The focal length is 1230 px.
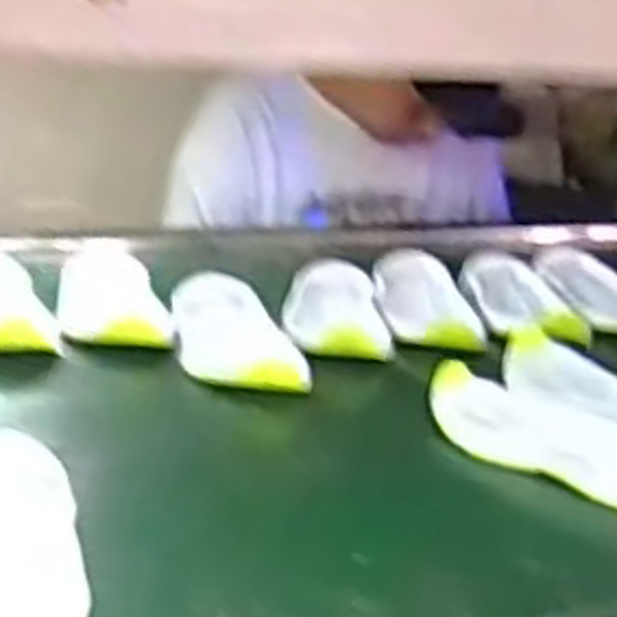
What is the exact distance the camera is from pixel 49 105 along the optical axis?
1.866 m

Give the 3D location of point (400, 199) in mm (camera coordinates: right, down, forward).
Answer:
(137, -160, 1866)

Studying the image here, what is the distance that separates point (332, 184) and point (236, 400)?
113.3 centimetres

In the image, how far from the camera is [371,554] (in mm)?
546

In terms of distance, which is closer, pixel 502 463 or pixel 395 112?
pixel 502 463

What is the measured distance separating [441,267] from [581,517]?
16.29 inches

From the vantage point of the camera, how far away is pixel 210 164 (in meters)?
1.760

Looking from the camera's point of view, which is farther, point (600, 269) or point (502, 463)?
point (600, 269)

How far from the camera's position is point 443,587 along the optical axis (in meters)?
0.522

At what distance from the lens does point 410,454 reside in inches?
26.53

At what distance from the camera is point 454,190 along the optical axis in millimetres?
1876

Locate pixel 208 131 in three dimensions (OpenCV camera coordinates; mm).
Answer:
(-138, -241, 1756)

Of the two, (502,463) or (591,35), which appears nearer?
(591,35)

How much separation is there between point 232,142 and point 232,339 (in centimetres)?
97.7

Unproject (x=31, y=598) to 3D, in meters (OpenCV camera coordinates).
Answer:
(-0.108, 0.113, 0.475)

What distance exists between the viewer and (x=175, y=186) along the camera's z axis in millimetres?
1783

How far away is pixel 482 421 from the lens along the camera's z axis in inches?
27.42

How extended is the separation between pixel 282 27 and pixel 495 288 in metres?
0.860

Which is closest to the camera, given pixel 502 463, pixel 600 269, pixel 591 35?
pixel 591 35

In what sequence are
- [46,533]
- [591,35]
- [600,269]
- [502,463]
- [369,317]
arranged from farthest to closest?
[600,269], [369,317], [502,463], [46,533], [591,35]

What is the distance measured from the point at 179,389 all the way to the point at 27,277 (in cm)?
19.0

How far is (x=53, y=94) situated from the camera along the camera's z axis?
1.863 metres

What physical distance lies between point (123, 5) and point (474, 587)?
0.437 m
